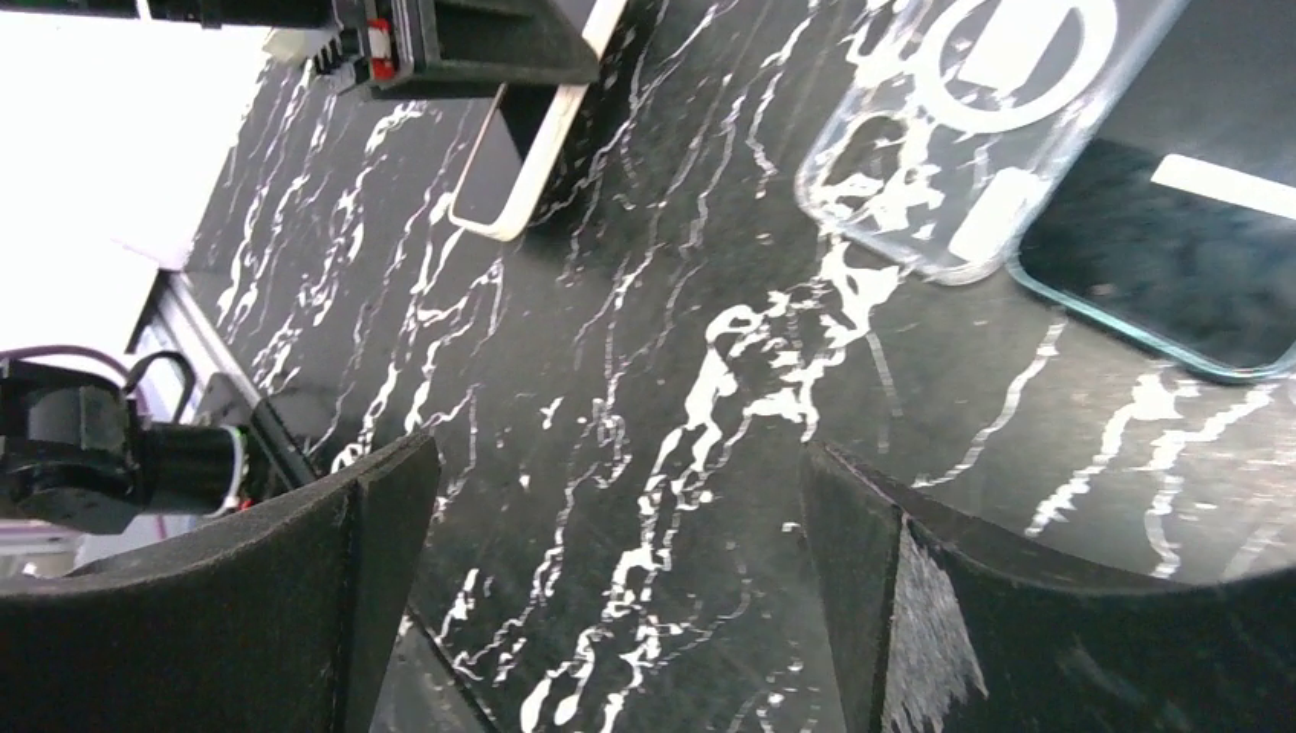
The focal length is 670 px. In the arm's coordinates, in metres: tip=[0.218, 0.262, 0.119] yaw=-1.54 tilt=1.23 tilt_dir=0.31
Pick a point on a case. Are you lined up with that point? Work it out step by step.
Case: pixel (992, 77)
Where the gripper would land if it went straight down: (806, 485)
Gap right in the picture ≈ 0.078 m
Gap up in the picture ≈ 0.128 m
Picture right, in the arm's axes = (cos(yaw), sin(yaw)) = (cos(-1.54), sin(-1.54)) = (0.031, -1.000)
Picture up, in the arm's axes = (-sin(yaw), cos(yaw)) = (1.000, 0.031)
Move = gap right · picture right + gap up · picture up = 0.078 · (0.031, -1.000) + 0.128 · (1.000, 0.031) = (0.130, -0.074) m
Target = tip + move = (0.218, 0.262) + (0.130, -0.074) = (0.348, 0.188) m
Length of the move = √(0.130² + (-0.074)²) = 0.150 m
Lined up (within 0.02 m)? 0.150 ≥ 0.02, so no
